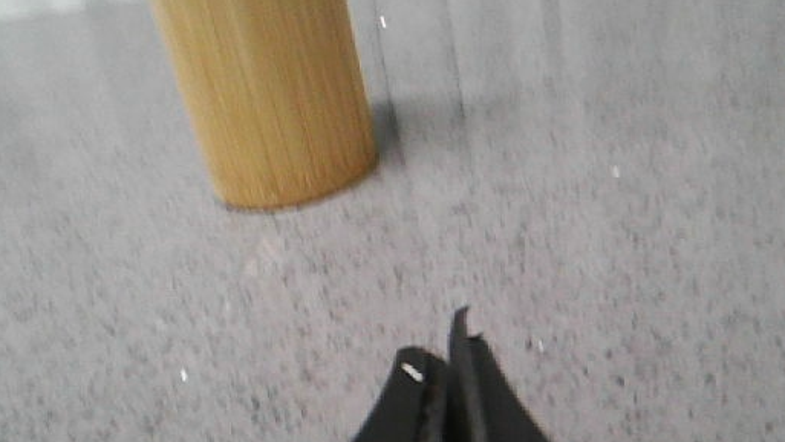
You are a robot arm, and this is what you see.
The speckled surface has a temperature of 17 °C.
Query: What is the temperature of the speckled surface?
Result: The speckled surface is at 17 °C.
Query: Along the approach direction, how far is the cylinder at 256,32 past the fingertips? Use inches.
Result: 7.9
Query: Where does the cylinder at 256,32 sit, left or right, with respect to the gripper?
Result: left
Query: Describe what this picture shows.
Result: A tan, wood-like object stands on a speckled grey surface, with the dark tips of a gripper at the bottom edge.
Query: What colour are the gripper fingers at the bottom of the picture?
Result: Black or dark grey
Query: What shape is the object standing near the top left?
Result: It is round-sided, like a cylinder.
